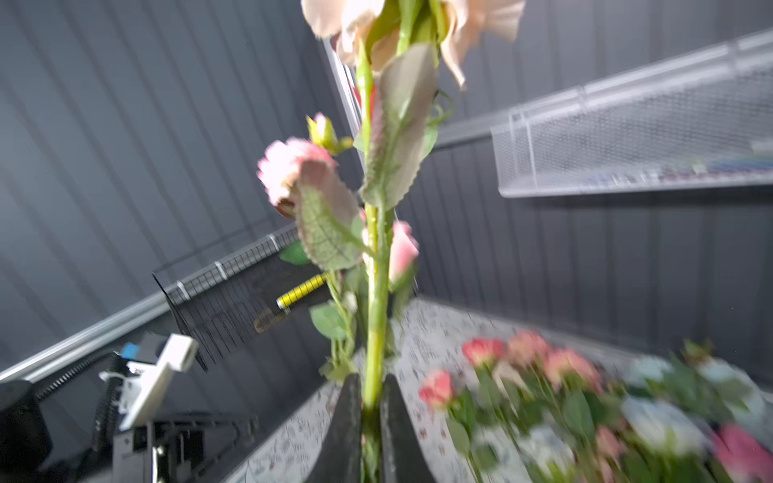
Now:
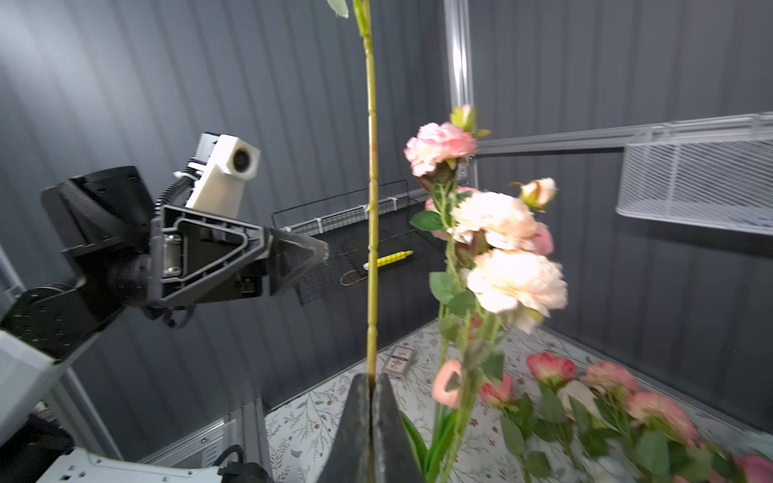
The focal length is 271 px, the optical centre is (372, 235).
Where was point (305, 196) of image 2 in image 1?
[197, 241]
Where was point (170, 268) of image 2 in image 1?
moved
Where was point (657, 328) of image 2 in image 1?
[559, 287]
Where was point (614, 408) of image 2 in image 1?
[536, 377]
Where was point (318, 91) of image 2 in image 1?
[188, 122]
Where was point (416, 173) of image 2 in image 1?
[272, 201]
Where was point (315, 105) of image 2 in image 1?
[188, 138]
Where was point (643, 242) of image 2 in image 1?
[531, 214]
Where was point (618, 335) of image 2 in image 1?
[533, 301]
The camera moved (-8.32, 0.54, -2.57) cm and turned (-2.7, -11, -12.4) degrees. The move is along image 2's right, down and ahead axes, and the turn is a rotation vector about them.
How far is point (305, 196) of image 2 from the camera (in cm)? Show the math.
Same point in image 1: (197, 241)
Lens distortion: small
Without the rotation = (197, 241) rotated by (2.7, 11, 12.4) degrees = (266, 199)
Parallax in x = 266 - 305 = -39 px
Pixels from centre = 266 - 372 = -106 px
Depth = (focal length * move right - pixels from centre * move ahead) / parallax = (271 * (-8.32) - (-106) * (-2.57)) / (-39) = (-2254.72 - 272.42) / (-39) = -2527.14 / (-39) = 64.8 cm
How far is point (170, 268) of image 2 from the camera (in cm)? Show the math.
Same point in image 1: it moved, so can't triangulate
Estimated depth ~ 18.4 cm
